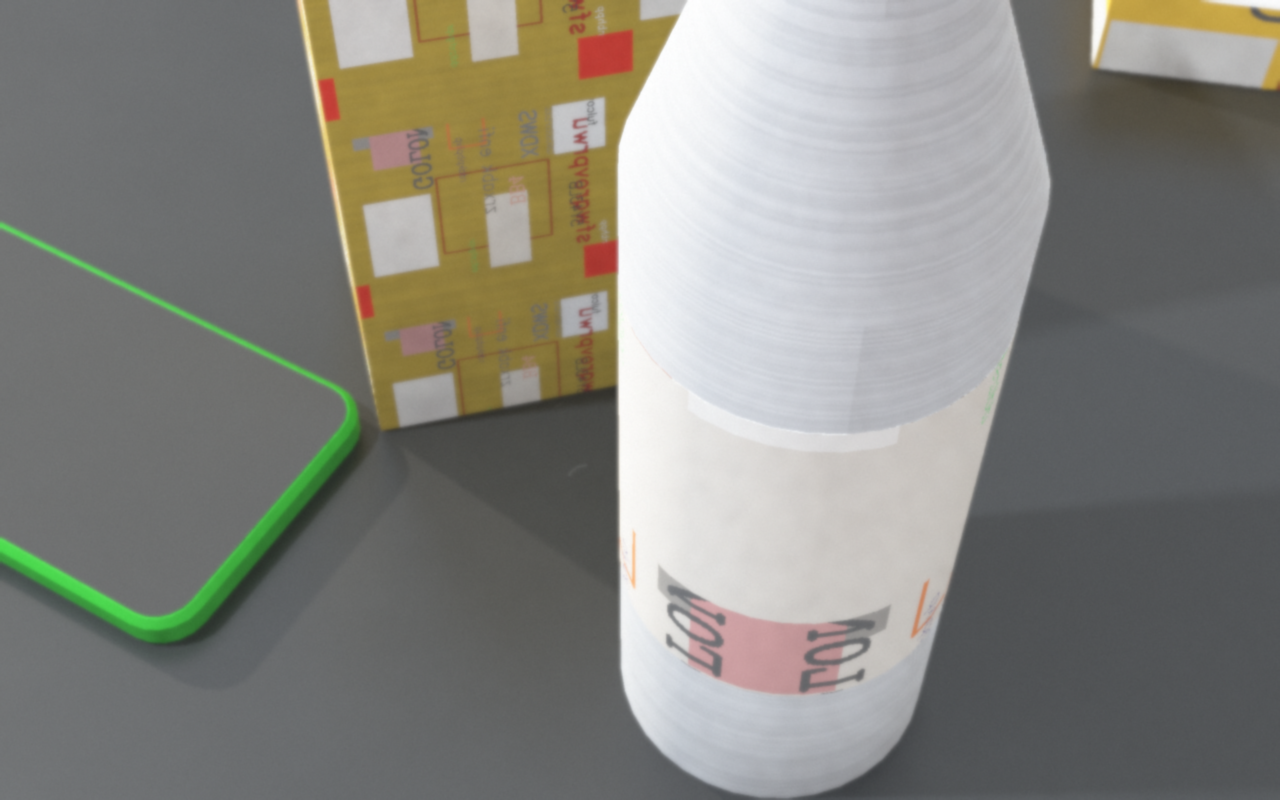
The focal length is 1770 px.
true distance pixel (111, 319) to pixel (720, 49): 22.4 centimeters.
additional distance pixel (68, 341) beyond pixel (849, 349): 16.3 centimeters.
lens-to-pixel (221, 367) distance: 39.0 centimeters.
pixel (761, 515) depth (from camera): 26.3 centimeters.
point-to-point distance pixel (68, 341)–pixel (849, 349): 22.5 centimeters.
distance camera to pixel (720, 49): 21.8 centimeters.
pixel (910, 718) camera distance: 34.5 centimeters.
